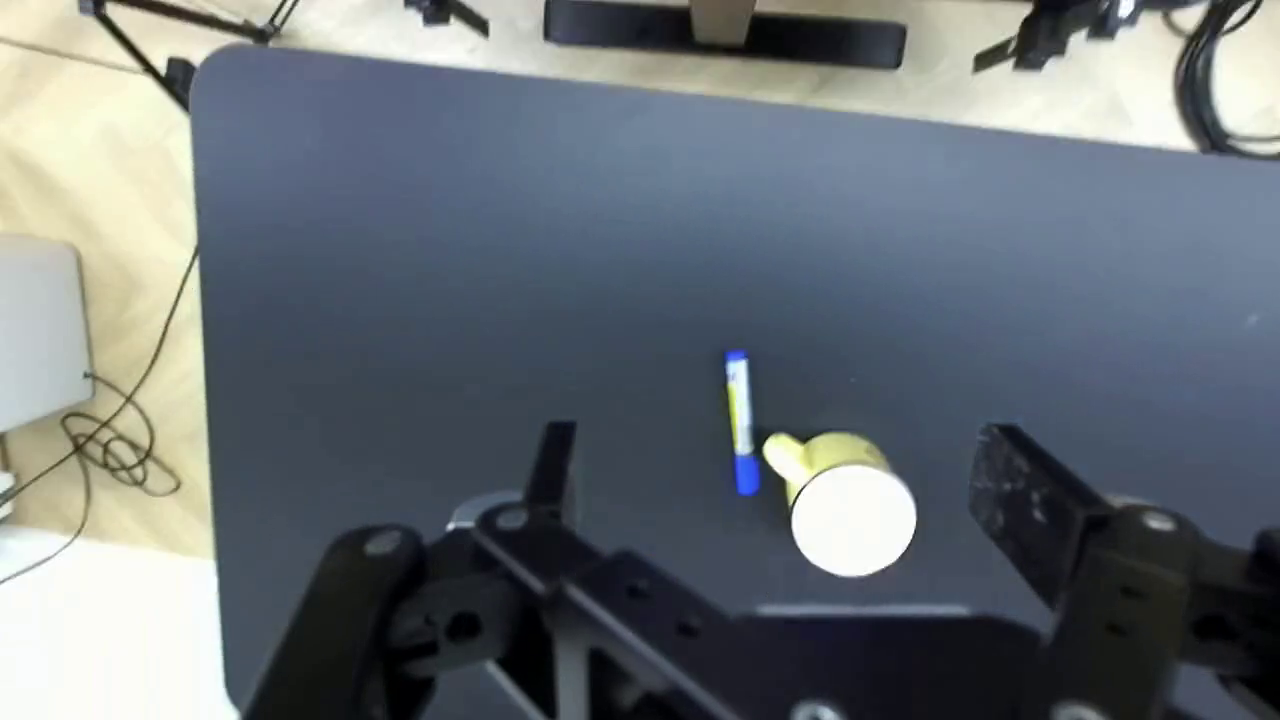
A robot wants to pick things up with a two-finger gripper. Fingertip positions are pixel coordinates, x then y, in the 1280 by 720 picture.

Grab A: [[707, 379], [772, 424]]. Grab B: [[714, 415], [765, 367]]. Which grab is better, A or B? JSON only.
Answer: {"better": "B", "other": "blocked"}

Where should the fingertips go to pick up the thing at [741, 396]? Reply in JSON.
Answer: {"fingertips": [[704, 418], [777, 384]]}

